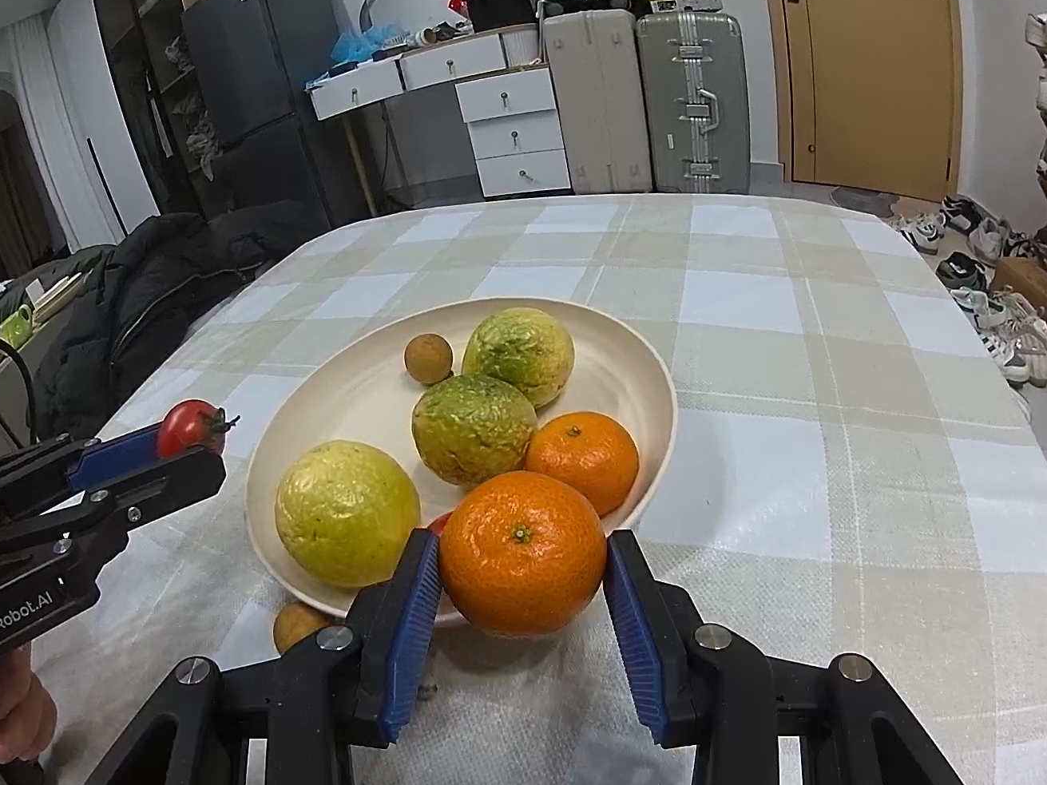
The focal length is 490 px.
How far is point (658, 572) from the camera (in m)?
0.172
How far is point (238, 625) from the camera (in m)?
0.181
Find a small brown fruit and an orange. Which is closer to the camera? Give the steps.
Small brown fruit: at (296, 620), depth ≈ 15.4 cm
Orange: at (522, 545), depth ≈ 10.8 cm
Comparison: 10.8 < 15.4
Answer: orange
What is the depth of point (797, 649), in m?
0.136
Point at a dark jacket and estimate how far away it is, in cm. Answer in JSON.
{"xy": [180, 263], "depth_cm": 70.4}
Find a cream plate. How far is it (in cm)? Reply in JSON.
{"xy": [358, 397], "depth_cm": 27.4}
